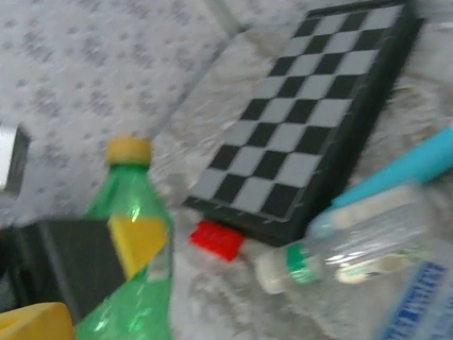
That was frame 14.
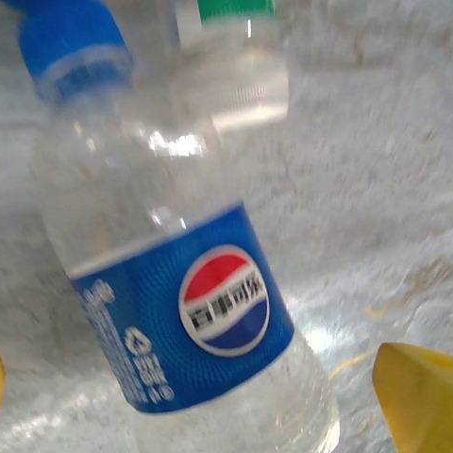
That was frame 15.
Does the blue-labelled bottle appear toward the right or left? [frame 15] left
